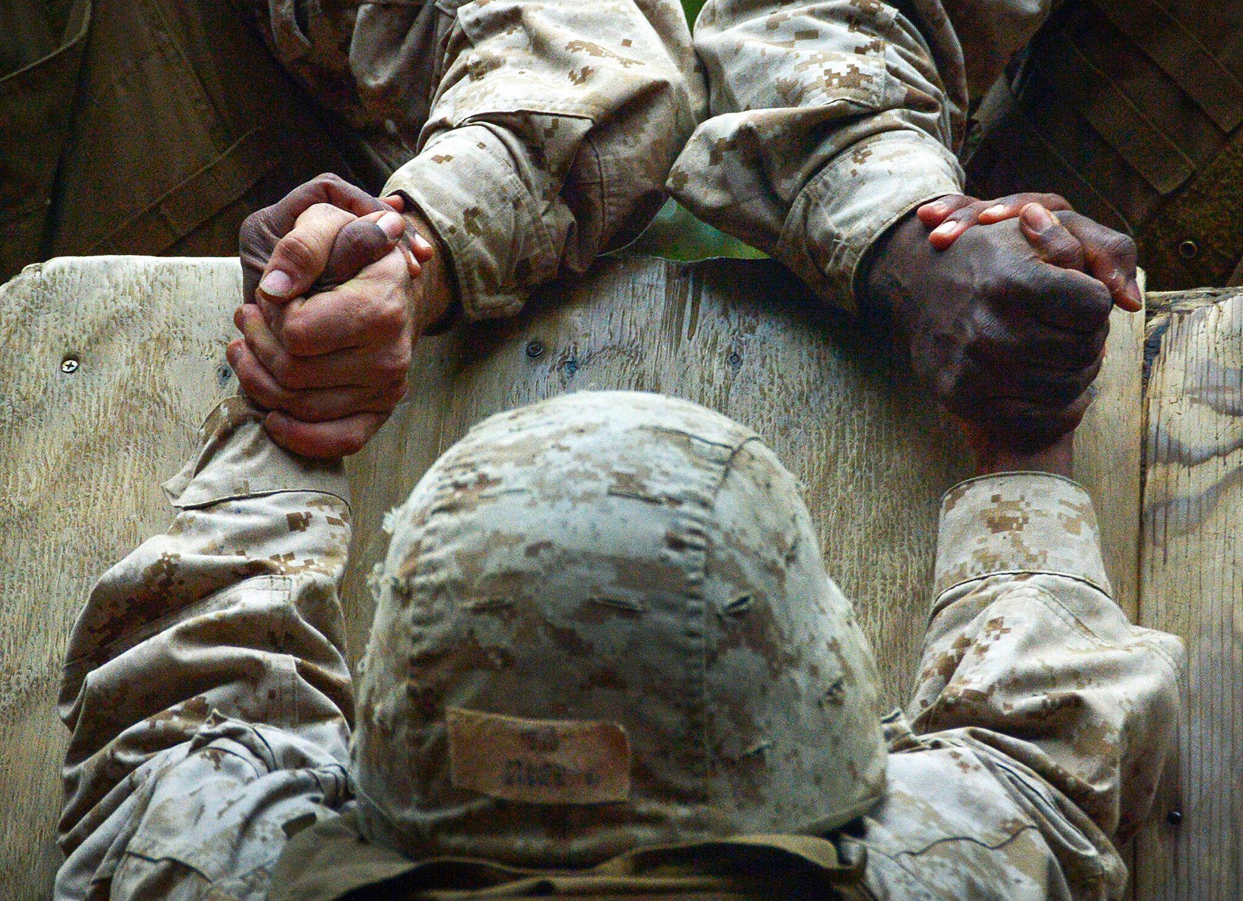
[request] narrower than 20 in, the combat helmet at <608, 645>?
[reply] Yes
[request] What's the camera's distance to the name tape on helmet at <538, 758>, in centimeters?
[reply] 97 cm
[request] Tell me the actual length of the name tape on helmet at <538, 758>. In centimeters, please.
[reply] 8 cm
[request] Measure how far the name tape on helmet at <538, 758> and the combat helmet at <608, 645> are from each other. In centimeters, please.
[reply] 6 cm
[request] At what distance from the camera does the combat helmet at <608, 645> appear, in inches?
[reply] 39 in
